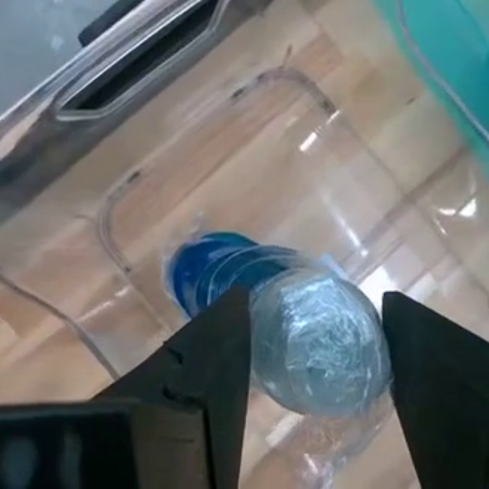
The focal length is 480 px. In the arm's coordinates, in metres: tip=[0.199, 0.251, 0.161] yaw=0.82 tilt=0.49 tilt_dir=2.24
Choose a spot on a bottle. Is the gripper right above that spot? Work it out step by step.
Bottle: at (311, 344)
Where the gripper would land: (323, 310)
Gap right in the picture: about -0.005 m
Gap up in the picture: about -0.006 m
Picture right, in the arm's axes = (cos(yaw), sin(yaw)) = (cos(0.82), sin(0.82)) = (0.682, 0.731)
Picture up, in the arm's axes = (-sin(yaw), cos(yaw)) = (-0.731, 0.682)
Move = gap right * picture right + gap up * picture up = -0.005 * (0.682, 0.731) + (-0.006) * (-0.731, 0.682) = (0.001, -0.008) m
Target = tip + move = (0.199, 0.251) + (0.001, -0.008) = (0.200, 0.243) m
Distance to move = sqrt(0.001^2 + (-0.008)^2) = 0.008 m
Lined up (within 0.02 m)? 0.008 < 0.02, so yes
